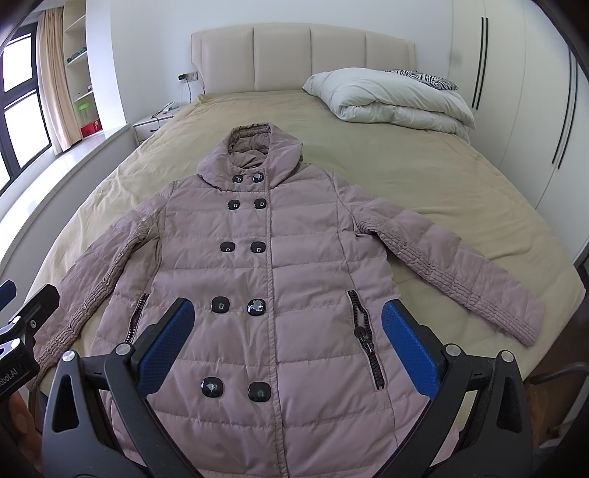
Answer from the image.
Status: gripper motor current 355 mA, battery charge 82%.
how far away is the padded headboard @ [302, 54] from the camera in this shot 54.0in
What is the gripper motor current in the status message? 355 mA
Which of the two, the bed @ [423, 176] or the folded white duvet @ [390, 99], is further from the camera? the folded white duvet
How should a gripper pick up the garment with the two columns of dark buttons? Pinch a fold of the padded fabric gently, keeping clear of the buttons and zips.
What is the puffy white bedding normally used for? Keeping a sleeper warm
Looking at this photo, what's the depth of the mauve quilted coat @ [272, 264]? 14.5in
depth from camera for the zebra-print pillow @ [423, 78] 38.9in
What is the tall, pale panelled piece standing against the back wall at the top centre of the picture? A padded headboard
